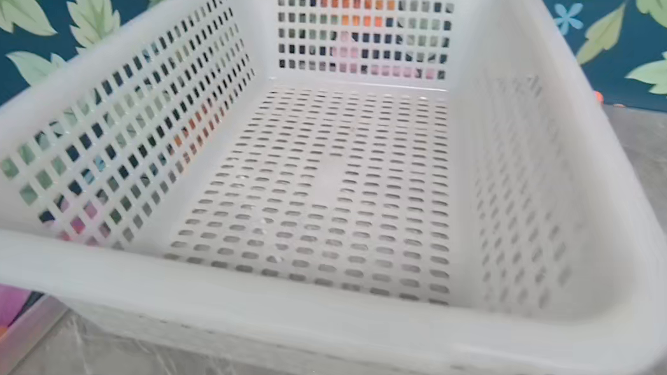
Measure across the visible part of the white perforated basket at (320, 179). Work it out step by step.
Actual size: about 26.0 cm
Edges: (30, 89), (660, 230)
Size in the image = sqrt((660 - 30)^2 + (230 - 89)^2) = 646 px
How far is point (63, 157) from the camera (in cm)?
20.9
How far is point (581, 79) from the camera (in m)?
0.205
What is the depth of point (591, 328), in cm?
10.7
